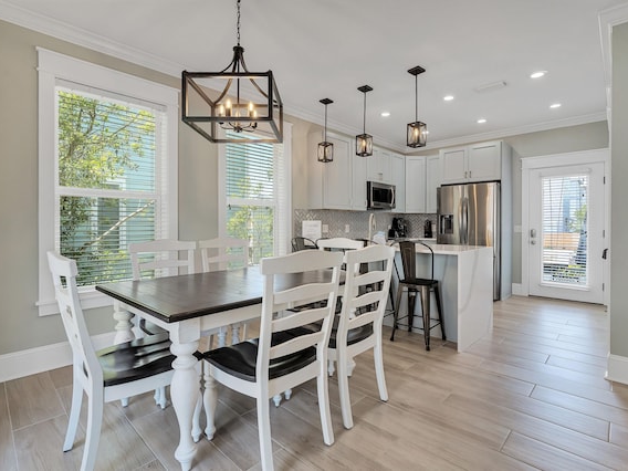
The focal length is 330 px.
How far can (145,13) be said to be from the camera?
248 centimetres

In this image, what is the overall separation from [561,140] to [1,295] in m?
6.71

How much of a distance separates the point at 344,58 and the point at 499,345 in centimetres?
307

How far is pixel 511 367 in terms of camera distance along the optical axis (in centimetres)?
264

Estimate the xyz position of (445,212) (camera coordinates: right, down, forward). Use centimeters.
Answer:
(214, -37, 536)

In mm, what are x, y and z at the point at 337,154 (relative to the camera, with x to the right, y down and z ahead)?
(344, -1167, 4759)

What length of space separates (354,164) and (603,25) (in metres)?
3.05

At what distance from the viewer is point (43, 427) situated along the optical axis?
1.90 metres

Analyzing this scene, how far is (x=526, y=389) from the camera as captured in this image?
7.46 feet

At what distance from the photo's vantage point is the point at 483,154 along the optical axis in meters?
5.14

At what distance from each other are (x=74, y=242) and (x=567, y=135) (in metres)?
6.29

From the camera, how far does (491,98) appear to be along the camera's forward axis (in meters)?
4.03

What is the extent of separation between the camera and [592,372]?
253 cm

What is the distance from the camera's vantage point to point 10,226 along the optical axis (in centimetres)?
249

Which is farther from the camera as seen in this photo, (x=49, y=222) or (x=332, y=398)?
(x=49, y=222)

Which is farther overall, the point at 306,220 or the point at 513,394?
the point at 306,220

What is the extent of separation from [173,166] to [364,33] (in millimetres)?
2116

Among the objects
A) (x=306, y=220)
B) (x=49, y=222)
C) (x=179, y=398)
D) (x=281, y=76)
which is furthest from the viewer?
(x=306, y=220)

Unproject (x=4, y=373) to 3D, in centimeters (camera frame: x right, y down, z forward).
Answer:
(-225, 100, 247)

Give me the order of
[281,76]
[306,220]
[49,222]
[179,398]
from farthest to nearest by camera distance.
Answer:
[306,220], [281,76], [49,222], [179,398]

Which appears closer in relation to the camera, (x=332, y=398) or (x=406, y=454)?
(x=406, y=454)

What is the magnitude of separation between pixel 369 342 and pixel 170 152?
2.59 metres

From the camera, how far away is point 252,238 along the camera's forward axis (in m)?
4.11
